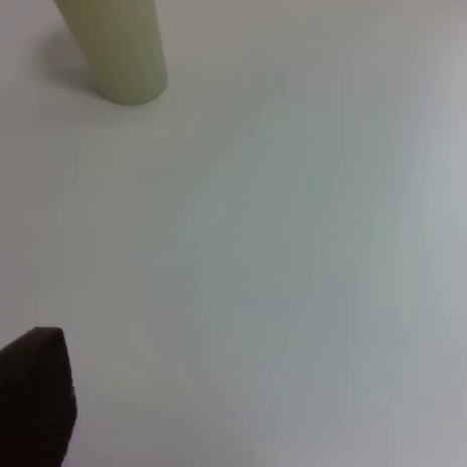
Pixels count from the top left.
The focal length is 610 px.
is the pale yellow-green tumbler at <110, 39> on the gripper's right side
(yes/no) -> No
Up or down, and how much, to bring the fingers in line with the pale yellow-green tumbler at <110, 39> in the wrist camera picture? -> Up 2.7 centimeters
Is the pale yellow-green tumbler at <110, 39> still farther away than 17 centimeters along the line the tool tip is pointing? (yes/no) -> Yes
